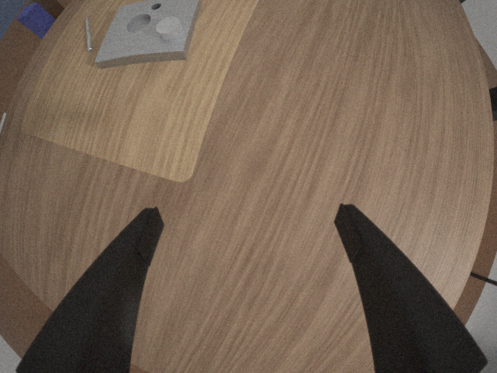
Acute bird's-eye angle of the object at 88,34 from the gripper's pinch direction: 65 deg
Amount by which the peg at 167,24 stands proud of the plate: 1.2 centimeters
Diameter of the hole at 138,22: 3.5 centimeters
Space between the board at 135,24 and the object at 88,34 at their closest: 3.2 centimeters
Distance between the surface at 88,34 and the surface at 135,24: 9.4 centimeters
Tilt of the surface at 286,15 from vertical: 90 deg
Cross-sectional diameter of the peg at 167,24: 2.9 centimeters
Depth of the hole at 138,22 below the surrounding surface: 1.0 centimeters
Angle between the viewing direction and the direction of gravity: 4 deg
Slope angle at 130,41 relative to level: 0 deg
